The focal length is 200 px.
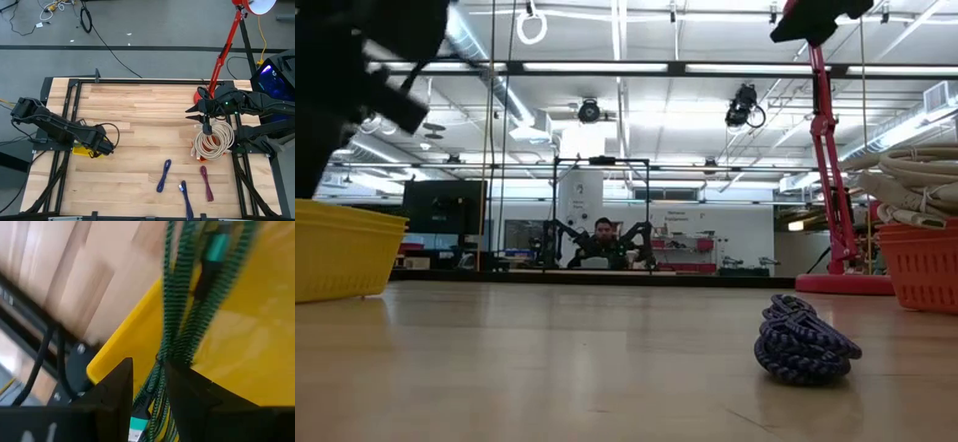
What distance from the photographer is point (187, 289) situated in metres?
0.107

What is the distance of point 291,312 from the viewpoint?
152mm

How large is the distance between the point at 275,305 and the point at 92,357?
0.174 meters

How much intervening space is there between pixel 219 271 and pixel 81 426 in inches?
3.85

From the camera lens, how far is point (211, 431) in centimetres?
5.8

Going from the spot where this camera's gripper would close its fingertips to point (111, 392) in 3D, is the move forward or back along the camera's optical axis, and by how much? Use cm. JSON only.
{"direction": "back", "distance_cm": 4.4}

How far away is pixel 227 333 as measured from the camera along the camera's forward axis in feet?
0.567

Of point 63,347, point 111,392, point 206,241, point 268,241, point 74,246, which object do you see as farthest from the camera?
point 63,347

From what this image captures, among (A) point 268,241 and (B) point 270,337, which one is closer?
(A) point 268,241

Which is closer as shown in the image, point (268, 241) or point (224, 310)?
point (268, 241)

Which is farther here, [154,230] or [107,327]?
[107,327]

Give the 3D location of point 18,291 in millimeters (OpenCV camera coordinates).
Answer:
(-170, -52, 249)

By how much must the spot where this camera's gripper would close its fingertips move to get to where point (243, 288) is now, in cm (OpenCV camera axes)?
(7.1, -5.3, 4.6)

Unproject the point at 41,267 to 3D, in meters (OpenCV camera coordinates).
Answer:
(-0.126, -0.076, 0.225)

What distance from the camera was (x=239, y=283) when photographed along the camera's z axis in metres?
0.155

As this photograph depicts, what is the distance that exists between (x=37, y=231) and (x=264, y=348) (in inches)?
9.91

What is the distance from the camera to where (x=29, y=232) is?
21.2cm

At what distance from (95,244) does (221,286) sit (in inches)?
5.33

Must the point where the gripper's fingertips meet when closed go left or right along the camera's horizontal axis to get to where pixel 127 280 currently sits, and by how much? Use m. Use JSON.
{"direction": "left", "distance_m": 0.021}

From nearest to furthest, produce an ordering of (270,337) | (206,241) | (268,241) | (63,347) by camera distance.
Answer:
(206,241), (268,241), (270,337), (63,347)

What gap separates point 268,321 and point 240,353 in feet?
0.112

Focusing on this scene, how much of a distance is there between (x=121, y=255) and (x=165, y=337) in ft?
0.356

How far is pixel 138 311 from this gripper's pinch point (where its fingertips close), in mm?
38

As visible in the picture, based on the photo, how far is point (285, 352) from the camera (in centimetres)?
16.3

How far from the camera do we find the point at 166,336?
4.38 inches

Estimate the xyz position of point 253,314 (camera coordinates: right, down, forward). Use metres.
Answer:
(0.082, -0.013, 0.161)

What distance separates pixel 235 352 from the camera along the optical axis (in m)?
0.177
